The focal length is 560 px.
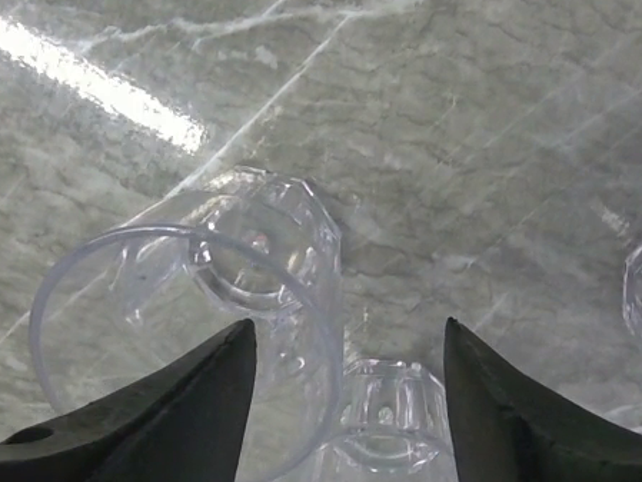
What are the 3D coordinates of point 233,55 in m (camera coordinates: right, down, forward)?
(-0.031, -0.066, 0.205)

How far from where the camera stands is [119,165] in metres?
0.23

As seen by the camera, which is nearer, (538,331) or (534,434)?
(534,434)

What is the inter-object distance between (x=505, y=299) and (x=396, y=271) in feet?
0.15

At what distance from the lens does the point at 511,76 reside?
194 mm

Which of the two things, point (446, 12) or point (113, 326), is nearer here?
point (446, 12)

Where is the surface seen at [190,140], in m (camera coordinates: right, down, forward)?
(-0.049, -0.038, 0.219)

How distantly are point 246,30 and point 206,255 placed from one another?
89mm

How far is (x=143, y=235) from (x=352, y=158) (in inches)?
3.63

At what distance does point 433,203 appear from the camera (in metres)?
0.21

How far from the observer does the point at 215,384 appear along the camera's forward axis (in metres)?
0.11

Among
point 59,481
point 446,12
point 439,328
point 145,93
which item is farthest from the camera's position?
point 439,328

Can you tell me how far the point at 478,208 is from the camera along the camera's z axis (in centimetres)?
21.4

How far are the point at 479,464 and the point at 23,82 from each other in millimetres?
209

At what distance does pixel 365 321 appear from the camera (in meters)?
0.24

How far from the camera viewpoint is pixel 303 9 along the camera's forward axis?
0.20 meters

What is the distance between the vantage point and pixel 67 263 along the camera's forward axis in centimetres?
24.5

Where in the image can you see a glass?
(392,461)
